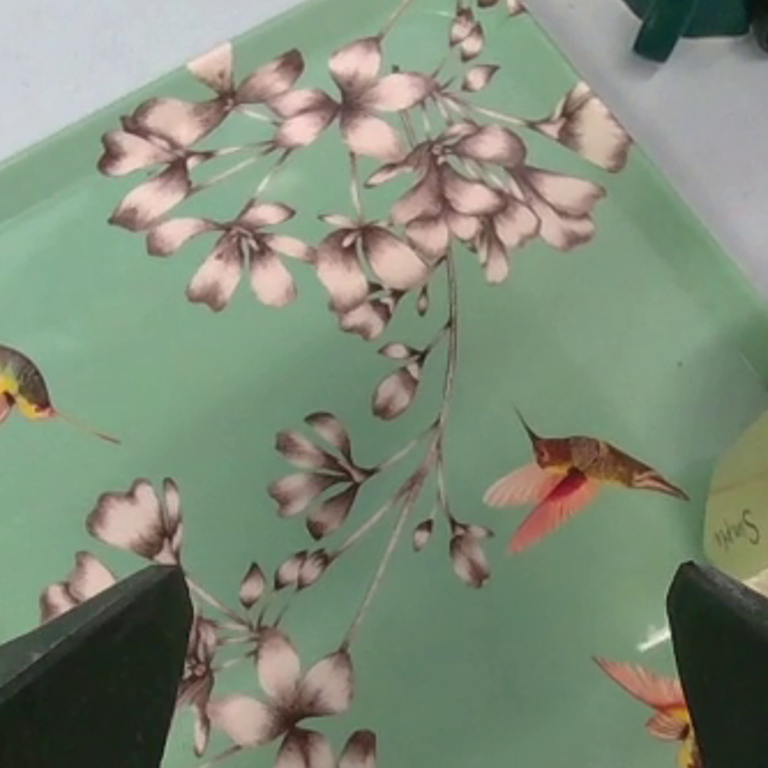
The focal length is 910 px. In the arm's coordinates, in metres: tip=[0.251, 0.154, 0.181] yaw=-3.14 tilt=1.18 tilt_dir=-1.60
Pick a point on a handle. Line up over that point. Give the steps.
Handle: pixel (663, 21)
Spot straight below the gripper: (398, 667)
Offset right in the picture ≈ 0.094 m
Offset up in the picture ≈ 0.231 m
Picture right, in the arm's axes = (cos(yaw), sin(yaw)) = (cos(-3.14), sin(-3.14)) = (-1.000, -0.002)
Picture up, in the arm's axes = (-sin(yaw), cos(yaw)) = (0.002, -1.000)
Move = offset right × picture right + offset up × picture up = 0.094 × (-1.000, -0.002) + 0.231 × (0.002, -1.000) = (-0.094, -0.231) m
Goal = tip + move = (0.251, 0.154) + (-0.094, -0.231) = (0.157, -0.077) m
Distance to move = √((-0.094)² + (-0.231)²) = 0.249 m
Already lined up (within 0.02 m)? 0.249 ≥ 0.02, so no
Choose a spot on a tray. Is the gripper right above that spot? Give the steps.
Tray: pixel (365, 247)
Spot straight below the gripper: (398, 667)
Offset right in the picture ≈ -0.014 m
Offset up in the picture ≈ 0.154 m
Picture right, in the arm's axes = (cos(yaw), sin(yaw)) = (cos(-3.14), sin(-3.14)) = (-1.000, -0.002)
Picture up, in the arm's axes = (-sin(yaw), cos(yaw)) = (0.002, -1.000)
Move = offset right × picture right + offset up × picture up = -0.014 × (-1.000, -0.002) + 0.154 × (0.002, -1.000) = (0.014, -0.154) m
Goal = tip + move = (0.251, 0.154) + (0.014, -0.154) = (0.265, 0.000) m
Distance to move = √(0.014² + (-0.154)²) = 0.155 m
Lined up (within 0.02 m)? 0.155 ≥ 0.02, so no
